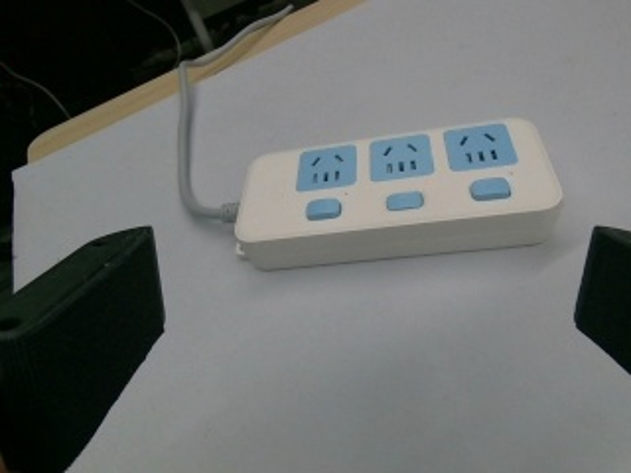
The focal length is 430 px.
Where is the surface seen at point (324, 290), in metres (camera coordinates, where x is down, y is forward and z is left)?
(0.029, 0.229, -0.005)

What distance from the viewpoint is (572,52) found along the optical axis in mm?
301

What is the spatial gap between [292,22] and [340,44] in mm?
102

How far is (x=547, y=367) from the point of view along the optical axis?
0.17 metres

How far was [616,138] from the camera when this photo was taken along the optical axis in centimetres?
24.1

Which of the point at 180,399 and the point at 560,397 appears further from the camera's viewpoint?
the point at 180,399

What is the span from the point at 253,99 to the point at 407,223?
0.718 ft

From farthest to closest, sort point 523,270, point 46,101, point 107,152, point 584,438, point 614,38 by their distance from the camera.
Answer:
point 46,101 > point 107,152 > point 614,38 > point 523,270 > point 584,438

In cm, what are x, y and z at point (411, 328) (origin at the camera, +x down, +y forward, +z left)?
(4.4, 20.3, -4.6)

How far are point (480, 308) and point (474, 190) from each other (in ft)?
0.19

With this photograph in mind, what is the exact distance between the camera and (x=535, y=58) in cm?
30.8

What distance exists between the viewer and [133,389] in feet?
0.72

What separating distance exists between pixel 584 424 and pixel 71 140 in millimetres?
472

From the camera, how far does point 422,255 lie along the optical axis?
22.6 cm

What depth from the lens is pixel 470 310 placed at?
0.20m

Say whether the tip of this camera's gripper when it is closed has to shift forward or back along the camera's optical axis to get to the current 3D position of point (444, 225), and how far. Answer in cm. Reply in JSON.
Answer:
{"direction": "forward", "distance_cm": 9.4}

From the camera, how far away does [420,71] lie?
1.092 ft

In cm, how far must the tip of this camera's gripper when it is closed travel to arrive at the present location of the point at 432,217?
10.3

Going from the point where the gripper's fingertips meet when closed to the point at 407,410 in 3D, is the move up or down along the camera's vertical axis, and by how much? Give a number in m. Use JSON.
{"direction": "down", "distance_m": 0.072}

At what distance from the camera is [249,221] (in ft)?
0.77

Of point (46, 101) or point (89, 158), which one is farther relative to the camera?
point (46, 101)

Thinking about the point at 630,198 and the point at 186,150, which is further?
the point at 186,150

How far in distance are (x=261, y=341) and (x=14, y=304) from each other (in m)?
0.16

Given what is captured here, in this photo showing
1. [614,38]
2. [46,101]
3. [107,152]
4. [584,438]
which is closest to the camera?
[584,438]

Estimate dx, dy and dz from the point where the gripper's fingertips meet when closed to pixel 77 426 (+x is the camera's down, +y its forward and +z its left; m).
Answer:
(0.027, -0.043, 0.052)

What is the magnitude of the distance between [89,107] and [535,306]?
188.4 centimetres

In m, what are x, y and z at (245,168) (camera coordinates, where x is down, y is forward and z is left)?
(-0.049, 0.312, 0.050)
